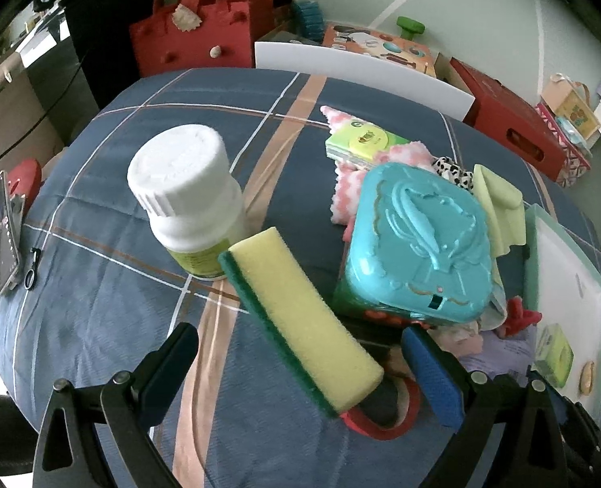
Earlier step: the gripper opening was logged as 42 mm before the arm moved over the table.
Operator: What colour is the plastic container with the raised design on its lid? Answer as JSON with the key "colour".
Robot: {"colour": "turquoise"}
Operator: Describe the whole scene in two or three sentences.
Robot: A padded surface covered in striped fabric holds a bottle, a sponge, a roll of tape and a plastic container sitting among cloths and small items. Several boxes and a bag are gathered along the far side. Dark gripper fingers reach in from the bottom of the view.
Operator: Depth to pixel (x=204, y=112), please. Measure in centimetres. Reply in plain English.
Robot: About 25.9 centimetres from the camera.
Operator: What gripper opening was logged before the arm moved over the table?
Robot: The logged gripper opening was 42 mm.
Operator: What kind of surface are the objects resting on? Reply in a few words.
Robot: A padded, fabric-covered surface
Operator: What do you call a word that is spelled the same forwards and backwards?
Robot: A word spelled the same forwards and backwards is called a palindrome.
